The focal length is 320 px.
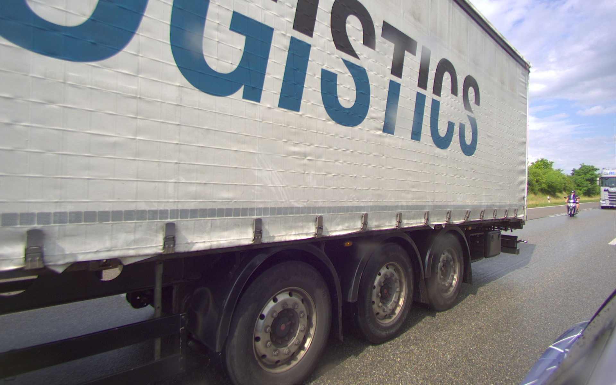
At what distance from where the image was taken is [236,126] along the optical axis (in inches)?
74.1

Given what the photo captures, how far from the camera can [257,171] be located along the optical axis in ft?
6.71

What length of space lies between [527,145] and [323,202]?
5369 millimetres

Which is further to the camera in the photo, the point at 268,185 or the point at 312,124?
the point at 312,124

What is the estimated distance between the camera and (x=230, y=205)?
1.91m

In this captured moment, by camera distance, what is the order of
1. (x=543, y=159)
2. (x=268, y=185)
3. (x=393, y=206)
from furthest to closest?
1. (x=543, y=159)
2. (x=393, y=206)
3. (x=268, y=185)

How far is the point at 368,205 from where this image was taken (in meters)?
2.69

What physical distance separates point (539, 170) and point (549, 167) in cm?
991

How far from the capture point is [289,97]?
2.19 metres

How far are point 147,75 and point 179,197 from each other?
63cm

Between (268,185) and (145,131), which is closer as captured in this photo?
(145,131)

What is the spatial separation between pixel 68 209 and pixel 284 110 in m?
1.33

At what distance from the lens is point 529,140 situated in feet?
19.6

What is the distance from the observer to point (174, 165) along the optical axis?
1.67 metres

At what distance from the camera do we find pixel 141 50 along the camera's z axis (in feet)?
5.17

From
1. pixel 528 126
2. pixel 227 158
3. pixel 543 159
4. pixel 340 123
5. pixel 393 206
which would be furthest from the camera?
pixel 543 159

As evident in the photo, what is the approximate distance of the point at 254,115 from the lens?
194 centimetres

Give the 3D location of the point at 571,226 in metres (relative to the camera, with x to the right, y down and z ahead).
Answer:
(11.44, 1.53, 13.60)

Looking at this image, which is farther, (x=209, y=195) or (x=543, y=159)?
(x=543, y=159)

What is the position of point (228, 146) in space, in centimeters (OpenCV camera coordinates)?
(-46, -25, 194)

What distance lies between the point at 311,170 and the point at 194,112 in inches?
37.6

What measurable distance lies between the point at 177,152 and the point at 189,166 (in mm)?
93

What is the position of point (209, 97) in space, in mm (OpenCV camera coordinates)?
(-527, -492, 1782)
